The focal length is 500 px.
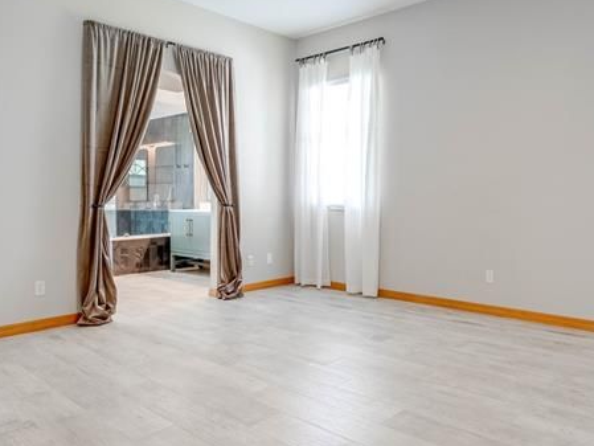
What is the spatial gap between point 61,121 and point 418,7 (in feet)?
11.0

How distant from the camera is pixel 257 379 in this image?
2.98 m

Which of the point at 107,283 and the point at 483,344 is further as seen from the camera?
the point at 107,283

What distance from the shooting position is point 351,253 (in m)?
5.39

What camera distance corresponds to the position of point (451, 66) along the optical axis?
4.49 m

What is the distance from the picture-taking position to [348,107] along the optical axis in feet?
17.6

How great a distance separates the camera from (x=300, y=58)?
5.90 m

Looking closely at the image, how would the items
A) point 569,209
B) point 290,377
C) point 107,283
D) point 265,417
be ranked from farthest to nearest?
1. point 107,283
2. point 569,209
3. point 290,377
4. point 265,417

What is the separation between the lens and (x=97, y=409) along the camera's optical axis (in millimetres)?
2673

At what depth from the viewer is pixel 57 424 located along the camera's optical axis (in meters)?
2.53

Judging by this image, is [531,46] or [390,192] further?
[390,192]

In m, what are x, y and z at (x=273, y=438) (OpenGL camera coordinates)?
(-0.07, -0.92, -2.24)

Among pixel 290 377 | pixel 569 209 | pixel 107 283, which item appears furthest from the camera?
pixel 107 283

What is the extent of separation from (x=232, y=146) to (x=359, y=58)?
1630 mm

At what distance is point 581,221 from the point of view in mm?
3638

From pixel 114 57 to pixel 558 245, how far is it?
13.3 feet

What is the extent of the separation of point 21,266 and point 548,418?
385cm

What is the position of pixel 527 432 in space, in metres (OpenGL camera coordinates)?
(1.03, -0.92, -2.12)

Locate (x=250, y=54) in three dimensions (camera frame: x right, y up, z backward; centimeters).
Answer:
(-44, 188, -562)

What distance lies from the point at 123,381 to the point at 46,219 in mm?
1874

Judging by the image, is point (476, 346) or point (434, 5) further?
point (434, 5)

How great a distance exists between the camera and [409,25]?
190 inches

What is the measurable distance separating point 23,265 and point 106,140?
45.7 inches
